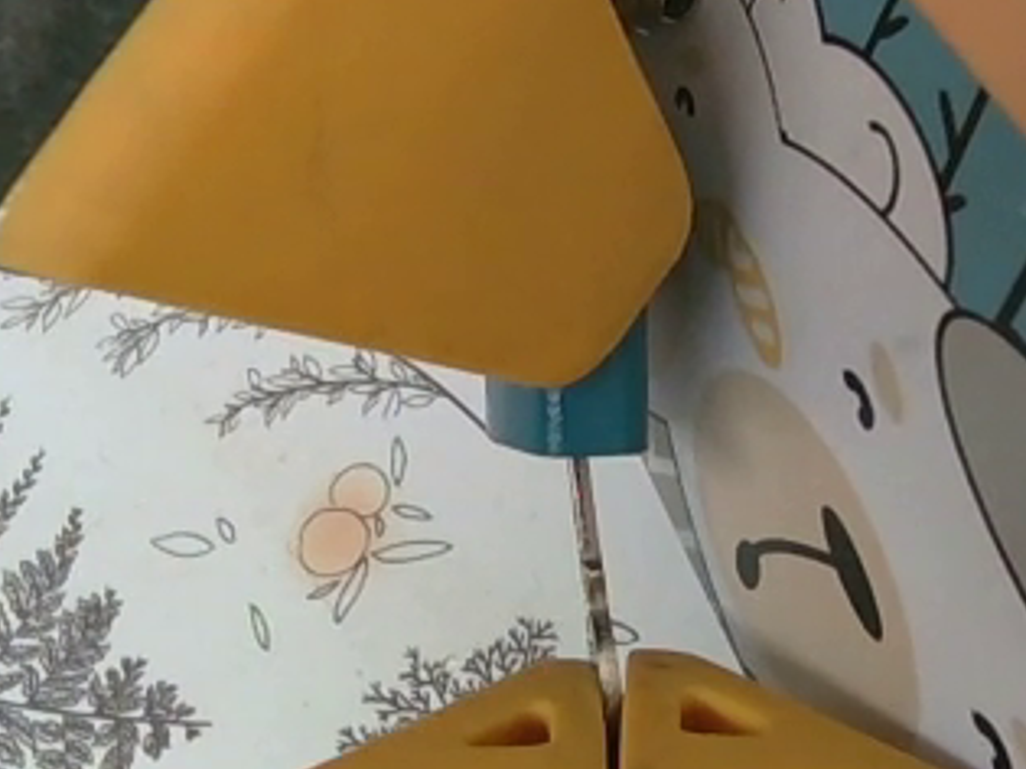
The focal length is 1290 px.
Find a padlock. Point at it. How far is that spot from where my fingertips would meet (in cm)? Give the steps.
Where the fingertips would meet: at (613, 729), depth ~ 9.4 cm
Padlock: at (555, 421), depth ~ 8.8 cm
Forward = object depth - fingertip depth = 8.8 - 9.4 = -0.6 cm
Right of the fingertips ~ -0.4 cm
Down from the fingertips ~ -2.3 cm
Straight-line distance = sqrt(forward**2 + right**2 + down**2) = sqrt((-0.6)**2 + (-0.4)**2 + (-2.3)**2) = 2.4 cm
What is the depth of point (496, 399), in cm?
9.0
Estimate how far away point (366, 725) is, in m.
0.157
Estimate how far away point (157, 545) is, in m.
0.177
